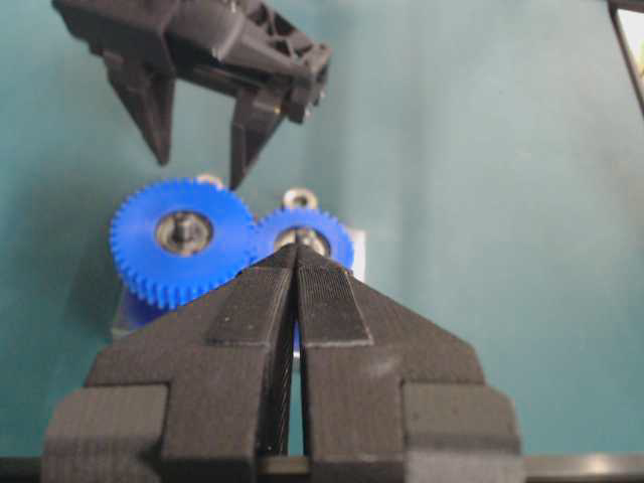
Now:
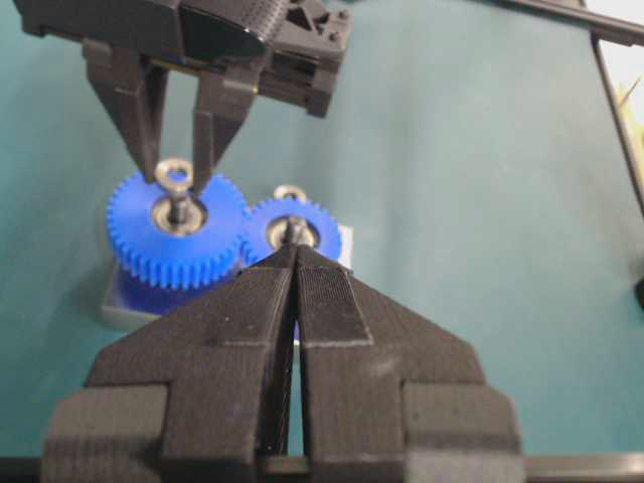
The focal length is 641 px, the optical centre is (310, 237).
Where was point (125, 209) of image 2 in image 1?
[128, 231]
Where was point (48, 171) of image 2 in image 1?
[53, 190]
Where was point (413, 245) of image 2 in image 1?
[430, 243]
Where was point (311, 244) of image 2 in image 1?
[320, 252]
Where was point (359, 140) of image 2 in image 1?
[369, 135]
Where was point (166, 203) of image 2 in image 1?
[170, 222]
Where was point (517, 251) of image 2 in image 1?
[540, 242]
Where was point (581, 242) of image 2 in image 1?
[606, 228]
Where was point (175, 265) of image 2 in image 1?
[182, 286]
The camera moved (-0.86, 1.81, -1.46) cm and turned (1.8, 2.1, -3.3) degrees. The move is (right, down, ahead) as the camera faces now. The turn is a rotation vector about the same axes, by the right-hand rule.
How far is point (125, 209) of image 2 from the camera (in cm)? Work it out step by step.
In image 1: (128, 231)
Lens distortion: small
With the camera's turn undone = (128, 231) rotated by (-1.8, -2.1, 3.3) degrees = (102, 240)
Parallax in y = 240 - 209 = 31 px
Pixels from centre = 240 - 237 = 3 px
Depth = (focal length * move down - pixels from centre * move ahead) / parallax = (641 * 1.81 - 3 * (-1.46)) / 31 = (1160.21 - (-4.38)) / 31 = 1164.59 / 31 = 37.6 cm
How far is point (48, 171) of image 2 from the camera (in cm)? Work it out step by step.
In image 1: (53, 190)
Lens distortion: small
With the camera's turn undone = (53, 190) rotated by (-1.8, -2.1, 3.3) degrees = (29, 194)
Parallax in y = 194 - 171 = 23 px
Pixels from centre = 194 - 237 = -43 px
Depth = (focal length * move down - pixels from centre * move ahead) / parallax = (641 * 1.81 - (-43) * (-1.46)) / 23 = (1160.21 - 62.78) / 23 = 1097.43 / 23 = 47.7 cm
